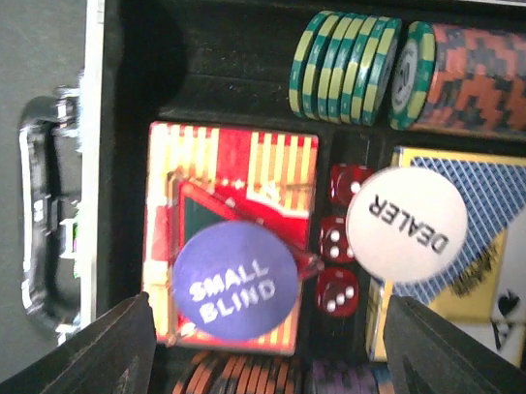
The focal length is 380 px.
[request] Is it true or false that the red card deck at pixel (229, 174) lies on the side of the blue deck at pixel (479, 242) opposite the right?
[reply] true
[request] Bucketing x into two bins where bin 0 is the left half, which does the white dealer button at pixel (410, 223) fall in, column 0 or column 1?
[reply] column 1
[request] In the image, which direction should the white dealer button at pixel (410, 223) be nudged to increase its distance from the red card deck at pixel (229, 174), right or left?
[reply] right
